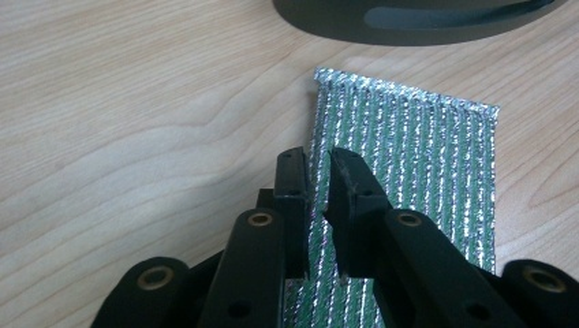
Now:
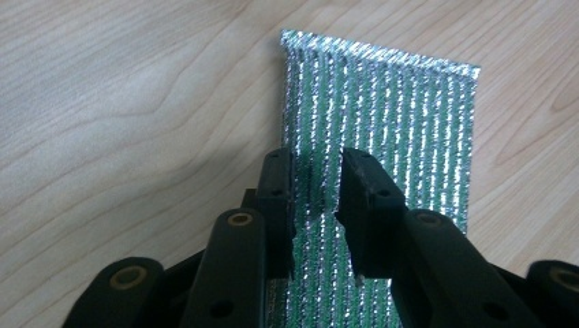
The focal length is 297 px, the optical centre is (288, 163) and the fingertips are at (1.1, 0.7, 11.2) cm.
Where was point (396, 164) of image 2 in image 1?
[415, 184]
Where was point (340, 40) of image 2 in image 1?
[365, 77]
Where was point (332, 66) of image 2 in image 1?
[356, 95]
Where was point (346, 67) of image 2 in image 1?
[369, 97]
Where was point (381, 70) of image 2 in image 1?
[401, 102]
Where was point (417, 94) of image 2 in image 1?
[435, 124]
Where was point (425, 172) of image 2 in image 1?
[445, 195]
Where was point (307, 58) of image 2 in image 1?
[335, 87]
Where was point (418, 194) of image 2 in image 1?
[438, 219]
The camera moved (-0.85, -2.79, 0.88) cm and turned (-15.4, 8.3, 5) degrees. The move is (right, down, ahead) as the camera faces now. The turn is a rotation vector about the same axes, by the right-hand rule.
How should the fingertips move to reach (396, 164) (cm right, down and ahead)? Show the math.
Match in image 1: (415, 184)
Lens distortion: small
Corrected for the turn = (415, 184) rotated by (15.4, -8.3, -5) degrees = (367, 95)
Parallax in y = 95 - 164 = -69 px
Pixels from centre = 95 - 163 = -68 px
Depth = (focal length * move down - pixels from centre * move ahead) / parallax = (297 * (-2.79) - (-68) * 0.88) / (-69) = (-828.63 - (-59.84)) / (-69) = -768.79 / (-69) = 11.1 cm
Right of the camera = (x - centre x) * depth / focal length = (396 - 288) * 11.1 / 297 = 4.0 cm
Down from the camera = (y - centre y) * depth / focal length = (164 - 163) * 11.1 / 297 = 0.0 cm
Offset = (right, down, depth) - fingertips = (4.0, 0.0, 11.1) - (1.1, 0.7, 11.2) = (2.9, -0.7, -0.1) cm
Would closing now pinch that exact spot? maybe
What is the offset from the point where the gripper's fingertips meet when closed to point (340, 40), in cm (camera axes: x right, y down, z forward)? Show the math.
Match in image 1: (365, 77)
Lens distortion: small
Corrected for the turn = (365, 77) rotated by (15.4, -8.3, -5) degrees = (315, -21)
Parallax in y = -21 - 40 = -61 px
Pixels from centre = -21 - 163 = -184 px
Depth = (focal length * move down - pixels from centre * move ahead) / parallax = (297 * (-2.79) - (-184) * 0.88) / (-61) = (-828.63 - (-161.92)) / (-61) = -666.71 / (-61) = 10.9 cm
Right of the camera = (x - centre x) * depth / focal length = (340 - 288) * 10.9 / 297 = 1.9 cm
Down from the camera = (y - centre y) * depth / focal length = (40 - 163) * 10.9 / 297 = -4.5 cm
Offset = (right, down, depth) - fingertips = (1.9, -4.5, 10.9) - (1.1, 0.7, 11.2) = (0.8, -5.2, -0.3) cm
Would closing now pinch that exact spot? no
